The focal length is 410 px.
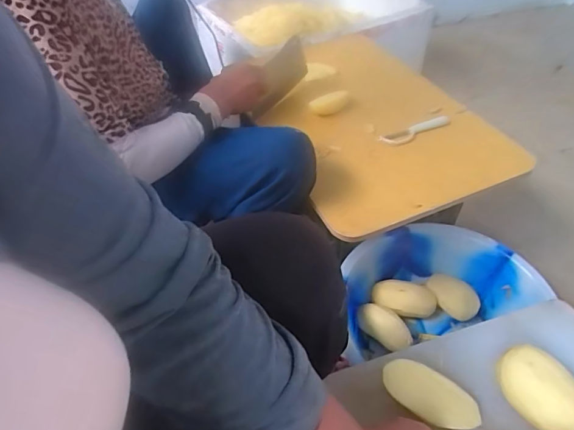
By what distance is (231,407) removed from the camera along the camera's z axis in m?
0.273

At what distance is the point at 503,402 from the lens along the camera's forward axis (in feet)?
1.492

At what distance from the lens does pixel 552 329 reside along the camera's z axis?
19.58 inches

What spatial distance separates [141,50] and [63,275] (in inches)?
23.46

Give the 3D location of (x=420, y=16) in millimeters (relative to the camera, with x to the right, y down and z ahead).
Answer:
(394, -586, 1226)

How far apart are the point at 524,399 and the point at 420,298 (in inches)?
15.36

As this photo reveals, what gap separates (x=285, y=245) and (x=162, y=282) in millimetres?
143

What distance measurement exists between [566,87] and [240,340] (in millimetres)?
1600

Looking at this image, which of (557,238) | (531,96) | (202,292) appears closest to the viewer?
(202,292)

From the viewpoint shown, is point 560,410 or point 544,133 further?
point 544,133

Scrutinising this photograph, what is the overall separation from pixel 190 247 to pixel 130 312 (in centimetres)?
5.2

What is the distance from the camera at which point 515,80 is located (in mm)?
1480

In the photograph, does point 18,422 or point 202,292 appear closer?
point 18,422

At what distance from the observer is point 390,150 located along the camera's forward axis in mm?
749

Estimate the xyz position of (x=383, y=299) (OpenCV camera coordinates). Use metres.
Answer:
(0.184, 0.161, 0.791)

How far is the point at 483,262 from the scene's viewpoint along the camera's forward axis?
0.786 meters

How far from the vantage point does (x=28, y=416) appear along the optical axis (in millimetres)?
144

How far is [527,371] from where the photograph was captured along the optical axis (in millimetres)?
412

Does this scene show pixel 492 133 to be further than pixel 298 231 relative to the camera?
Yes

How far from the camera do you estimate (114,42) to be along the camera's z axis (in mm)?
600

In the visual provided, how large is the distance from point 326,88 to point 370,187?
0.299m

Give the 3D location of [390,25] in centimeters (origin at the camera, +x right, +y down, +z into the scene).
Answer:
(30.5, -56.0, 122.3)

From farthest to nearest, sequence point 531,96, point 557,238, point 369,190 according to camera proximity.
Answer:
point 531,96
point 557,238
point 369,190
